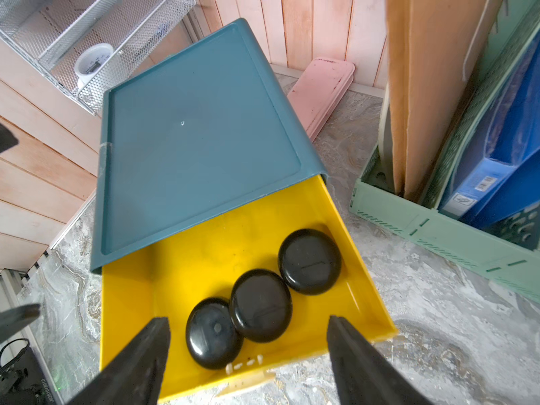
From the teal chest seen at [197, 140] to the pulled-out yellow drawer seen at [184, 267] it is 111 mm.
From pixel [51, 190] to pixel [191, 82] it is 502 mm.
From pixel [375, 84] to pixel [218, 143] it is 420 mm.
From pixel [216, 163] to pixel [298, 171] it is 64 mm.
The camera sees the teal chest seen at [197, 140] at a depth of 187 mm.
